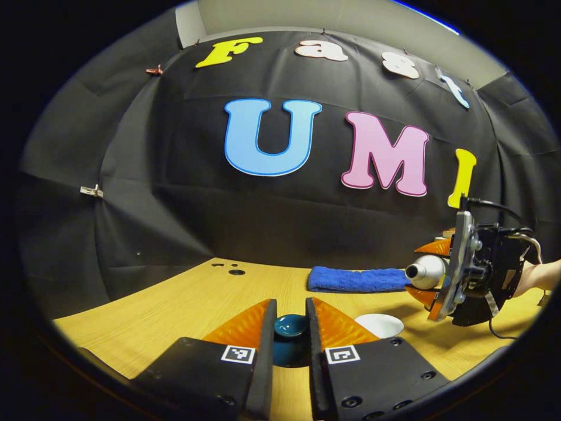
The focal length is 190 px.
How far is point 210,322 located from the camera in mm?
249

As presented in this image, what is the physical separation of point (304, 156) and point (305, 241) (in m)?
0.319

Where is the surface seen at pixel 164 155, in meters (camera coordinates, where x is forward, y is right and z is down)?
(0.554, -0.419, -0.226)

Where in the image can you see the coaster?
(379,325)

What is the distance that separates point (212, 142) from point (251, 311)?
0.603 m

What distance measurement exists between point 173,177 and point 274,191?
36.7 centimetres

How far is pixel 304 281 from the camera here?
513mm

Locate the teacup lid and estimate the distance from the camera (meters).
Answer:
(290,325), 0.103 meters

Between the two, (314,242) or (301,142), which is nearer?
(301,142)

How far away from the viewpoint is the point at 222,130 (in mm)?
559

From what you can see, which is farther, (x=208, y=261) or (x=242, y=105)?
(x=208, y=261)

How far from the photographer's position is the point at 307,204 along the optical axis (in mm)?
598

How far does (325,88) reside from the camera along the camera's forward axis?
538mm

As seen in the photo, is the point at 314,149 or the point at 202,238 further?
the point at 202,238

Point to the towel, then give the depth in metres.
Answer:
(356,279), 0.486 metres

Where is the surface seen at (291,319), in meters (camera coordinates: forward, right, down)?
(0.110, 0.006, 0.086)

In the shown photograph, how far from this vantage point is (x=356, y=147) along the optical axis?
0.556 metres

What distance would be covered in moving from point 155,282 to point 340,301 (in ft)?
2.148

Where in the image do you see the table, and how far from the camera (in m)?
(163, 304), 0.268 m

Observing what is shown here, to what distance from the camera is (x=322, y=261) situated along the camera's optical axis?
0.631 meters

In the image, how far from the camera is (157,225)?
57.1 centimetres
